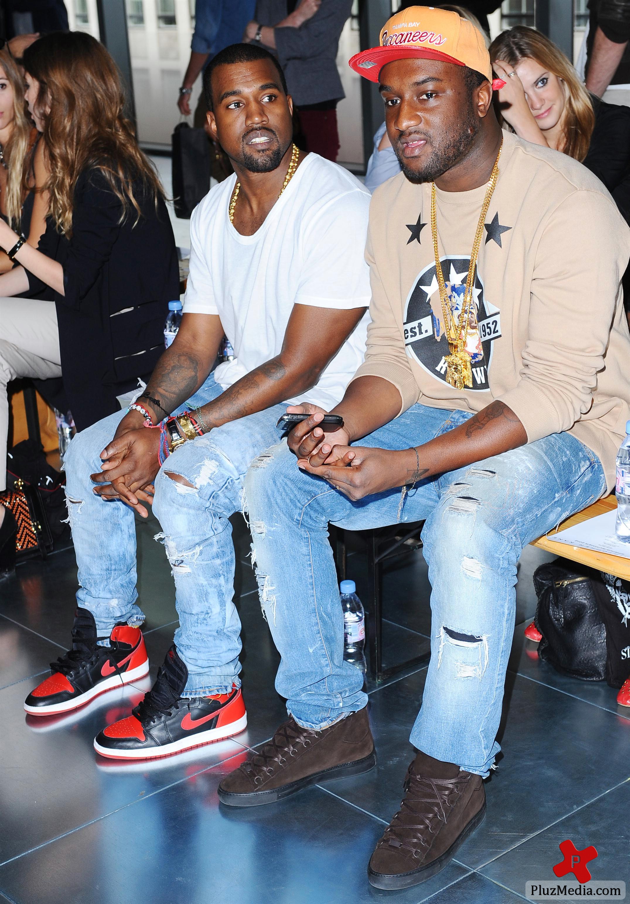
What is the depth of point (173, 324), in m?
3.275
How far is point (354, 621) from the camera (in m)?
2.584
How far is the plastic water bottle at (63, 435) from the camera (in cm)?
397.7
